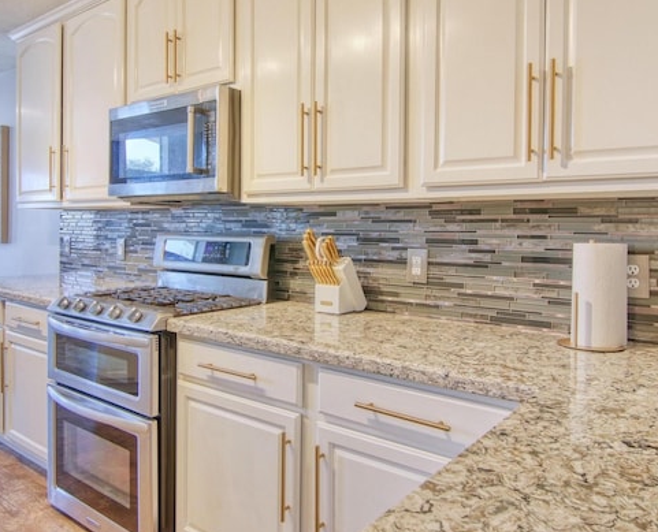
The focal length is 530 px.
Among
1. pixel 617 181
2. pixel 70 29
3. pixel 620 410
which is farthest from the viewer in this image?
pixel 70 29

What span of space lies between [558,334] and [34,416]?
2.33m

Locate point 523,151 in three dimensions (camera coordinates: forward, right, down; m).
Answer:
(1.39, 0.52, -0.31)

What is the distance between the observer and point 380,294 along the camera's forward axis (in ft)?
6.60

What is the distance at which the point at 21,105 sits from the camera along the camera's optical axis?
3.03 metres

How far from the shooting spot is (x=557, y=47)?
132 cm

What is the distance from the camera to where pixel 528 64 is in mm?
1366

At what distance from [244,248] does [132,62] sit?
3.34 feet

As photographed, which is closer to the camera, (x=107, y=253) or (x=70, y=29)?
(x=70, y=29)

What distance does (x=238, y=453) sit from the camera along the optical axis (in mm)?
1671

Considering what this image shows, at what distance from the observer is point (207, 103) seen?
6.54 feet

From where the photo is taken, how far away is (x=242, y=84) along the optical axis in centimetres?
199

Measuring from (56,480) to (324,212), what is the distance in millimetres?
1568

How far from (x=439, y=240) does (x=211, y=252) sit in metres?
1.05

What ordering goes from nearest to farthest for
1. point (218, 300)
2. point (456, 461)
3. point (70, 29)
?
point (456, 461)
point (218, 300)
point (70, 29)

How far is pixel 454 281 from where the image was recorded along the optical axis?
184cm

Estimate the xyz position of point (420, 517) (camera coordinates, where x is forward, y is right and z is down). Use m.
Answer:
(0.57, 0.10, 0.26)

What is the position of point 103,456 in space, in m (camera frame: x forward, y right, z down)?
(2.01, -0.83, 0.70)

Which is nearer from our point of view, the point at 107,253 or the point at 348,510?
the point at 348,510

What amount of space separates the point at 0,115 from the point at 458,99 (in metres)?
3.98

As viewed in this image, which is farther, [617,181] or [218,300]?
[218,300]

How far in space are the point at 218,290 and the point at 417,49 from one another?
133 cm

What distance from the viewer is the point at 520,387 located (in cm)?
111
